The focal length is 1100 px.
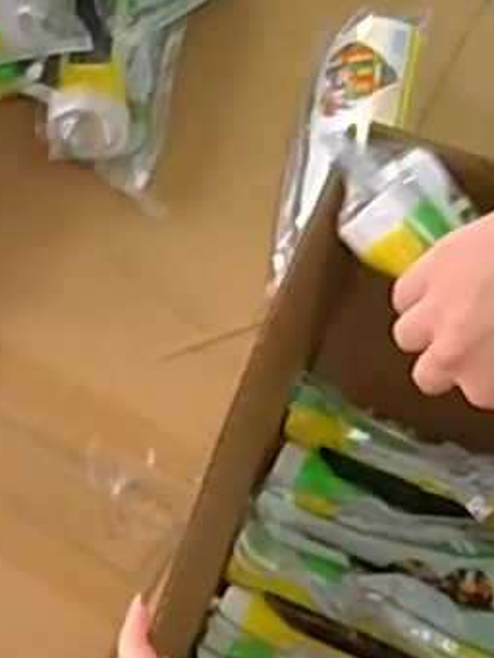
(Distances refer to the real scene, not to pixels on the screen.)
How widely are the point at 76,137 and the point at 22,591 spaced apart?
29.2 cm

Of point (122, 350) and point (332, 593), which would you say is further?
point (122, 350)

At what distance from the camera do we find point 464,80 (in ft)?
2.573

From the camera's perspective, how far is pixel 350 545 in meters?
0.599

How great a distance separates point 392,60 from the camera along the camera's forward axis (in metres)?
0.741

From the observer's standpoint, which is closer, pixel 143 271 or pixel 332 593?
pixel 332 593

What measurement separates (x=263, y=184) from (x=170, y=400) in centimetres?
16.0

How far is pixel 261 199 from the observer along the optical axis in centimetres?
72.8

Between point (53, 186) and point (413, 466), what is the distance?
305mm

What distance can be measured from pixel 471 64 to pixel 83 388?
0.364 m

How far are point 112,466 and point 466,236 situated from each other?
331mm

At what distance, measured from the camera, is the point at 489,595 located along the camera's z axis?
593 millimetres

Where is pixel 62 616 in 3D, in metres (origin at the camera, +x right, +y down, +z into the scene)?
(-0.108, 0.169, 0.657)

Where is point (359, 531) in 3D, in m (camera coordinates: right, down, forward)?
(0.062, 0.111, 0.598)

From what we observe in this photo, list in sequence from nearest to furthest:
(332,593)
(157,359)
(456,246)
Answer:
(456,246) < (332,593) < (157,359)

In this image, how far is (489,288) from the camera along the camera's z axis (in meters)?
0.409

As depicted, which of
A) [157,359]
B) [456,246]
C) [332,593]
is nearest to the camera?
[456,246]

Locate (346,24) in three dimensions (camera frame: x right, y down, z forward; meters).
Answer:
(0.072, -0.219, 0.781)

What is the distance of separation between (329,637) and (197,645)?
0.231 ft

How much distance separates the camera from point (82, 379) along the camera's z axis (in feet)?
2.280

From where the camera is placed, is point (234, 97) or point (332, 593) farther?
point (234, 97)

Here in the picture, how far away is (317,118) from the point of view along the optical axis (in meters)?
0.733

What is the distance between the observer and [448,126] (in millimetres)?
780
